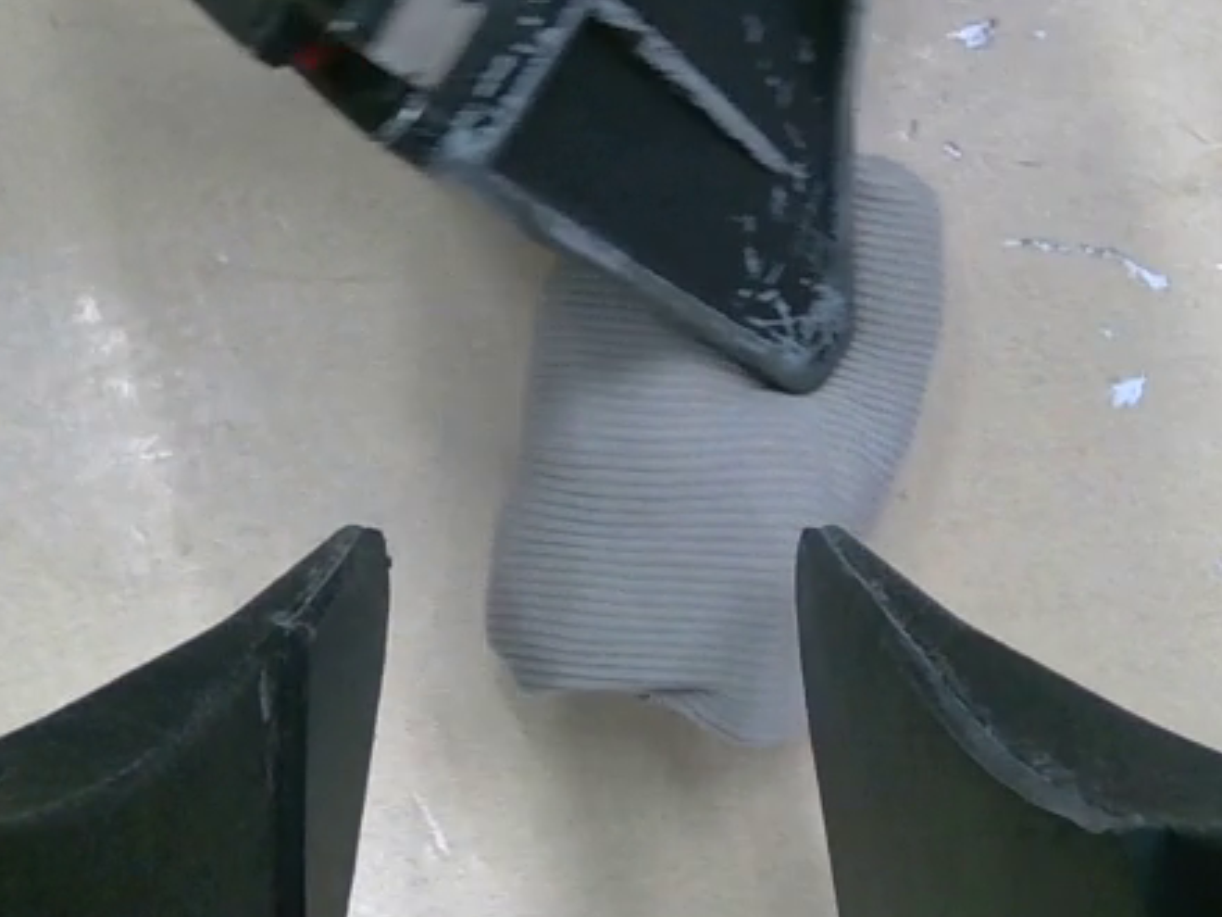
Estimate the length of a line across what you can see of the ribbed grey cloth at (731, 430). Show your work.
Physical size ≈ 5.7 cm
Opposite edges: (530, 382), (892, 470)
Size in the image = sqrt((892 - 530)^2 + (470 - 382)^2) = 373 px
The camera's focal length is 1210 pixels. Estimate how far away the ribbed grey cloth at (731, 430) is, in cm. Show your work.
Distance from the camera = focal length * physical size / size in the image = 1210 * 5.7 / 373 = 18.5 cm
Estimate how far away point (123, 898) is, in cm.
6.6
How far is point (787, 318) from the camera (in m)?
0.166
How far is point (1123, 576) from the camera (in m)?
0.212
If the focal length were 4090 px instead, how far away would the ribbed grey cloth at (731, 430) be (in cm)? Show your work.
Distance from the camera = focal length * physical size / size in the image = 4090 * 5.7 / 373 = 62.5 cm
